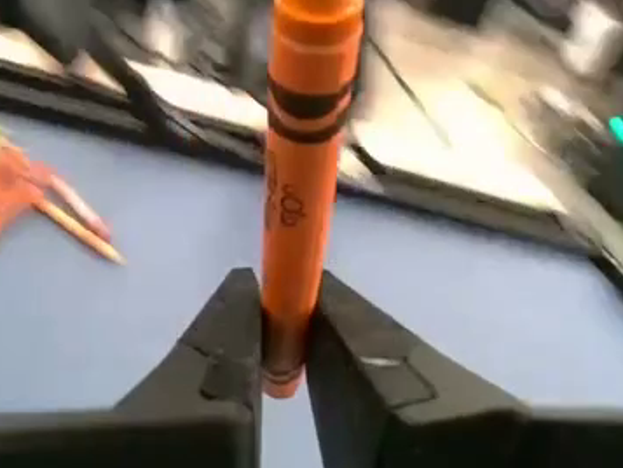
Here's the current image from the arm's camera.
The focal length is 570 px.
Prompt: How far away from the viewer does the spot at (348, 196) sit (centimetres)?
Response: Depth: 58.8 centimetres.

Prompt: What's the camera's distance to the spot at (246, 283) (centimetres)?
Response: 9.7 centimetres, roughly.

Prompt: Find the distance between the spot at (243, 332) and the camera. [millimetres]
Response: That's 78 millimetres.

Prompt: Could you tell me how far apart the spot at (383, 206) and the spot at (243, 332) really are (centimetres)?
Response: 52.8 centimetres or so.

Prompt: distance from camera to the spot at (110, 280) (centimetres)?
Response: Its depth is about 37.0 centimetres.

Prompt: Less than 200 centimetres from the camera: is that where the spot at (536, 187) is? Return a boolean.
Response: True

